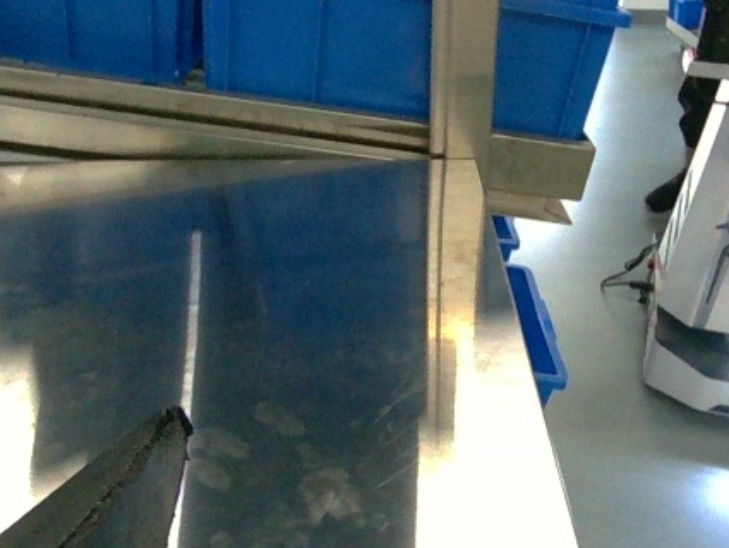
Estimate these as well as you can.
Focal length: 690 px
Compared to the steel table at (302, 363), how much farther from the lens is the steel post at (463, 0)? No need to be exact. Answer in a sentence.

The depth of the steel post at (463, 0) exceeds that of the steel table at (302, 363) by 21 cm.

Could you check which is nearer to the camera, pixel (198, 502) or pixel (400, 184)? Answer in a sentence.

Of pixel (198, 502) and pixel (400, 184), the shallower in depth is pixel (198, 502).

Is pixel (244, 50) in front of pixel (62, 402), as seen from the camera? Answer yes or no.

No.

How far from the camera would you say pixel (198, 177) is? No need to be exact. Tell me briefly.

Looking through the camera, pixel (198, 177) is about 71 cm away.

